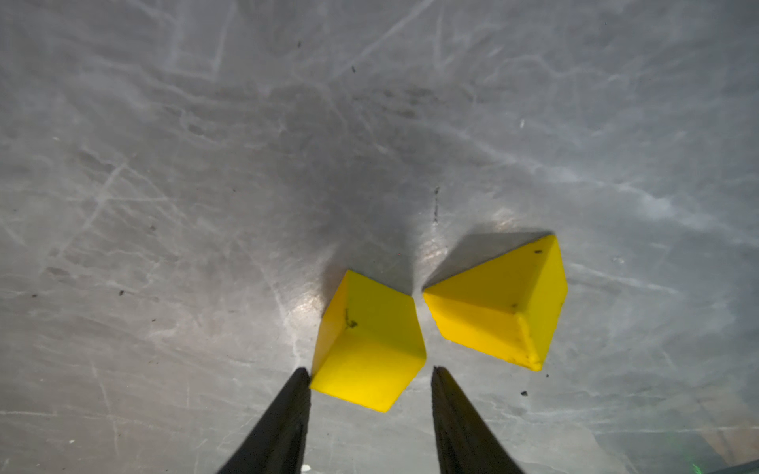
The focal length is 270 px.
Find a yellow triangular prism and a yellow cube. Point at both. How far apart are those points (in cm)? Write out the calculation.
Yellow triangular prism: pixel (499, 303), depth ≈ 8.8 cm
Yellow cube: pixel (368, 341), depth ≈ 8.2 cm
Gap in the image plane ≈ 4.4 cm
Depth gap = 8.8 − 8.2 = 0.6 cm
Total distance = √(gap in the image plane² + depth gap²) = √(4.4² + 0.6²) = 4.4 cm
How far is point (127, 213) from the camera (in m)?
0.10
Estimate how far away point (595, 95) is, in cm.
8.3
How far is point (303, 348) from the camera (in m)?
0.12
